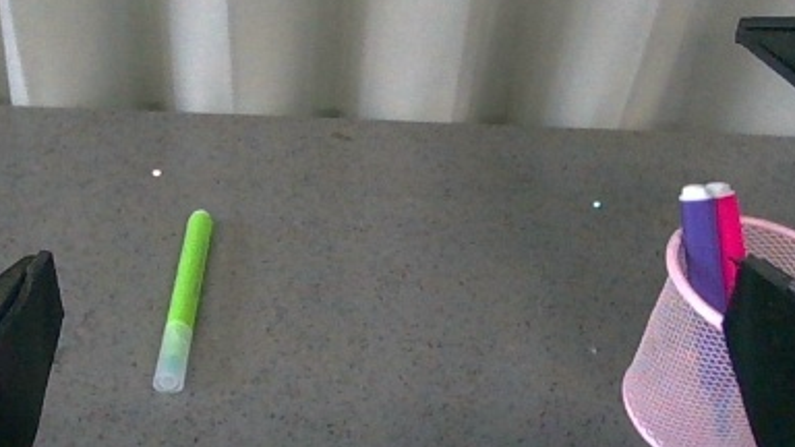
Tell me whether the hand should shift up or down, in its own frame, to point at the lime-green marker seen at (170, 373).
down
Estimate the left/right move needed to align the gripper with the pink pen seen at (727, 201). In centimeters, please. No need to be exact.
right: 18 cm
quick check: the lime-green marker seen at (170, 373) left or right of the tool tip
left
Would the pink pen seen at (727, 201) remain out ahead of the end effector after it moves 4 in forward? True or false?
true
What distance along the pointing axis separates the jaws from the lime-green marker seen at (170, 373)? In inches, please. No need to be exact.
9 in
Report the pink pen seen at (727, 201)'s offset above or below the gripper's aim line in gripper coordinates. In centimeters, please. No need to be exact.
down: 15 cm
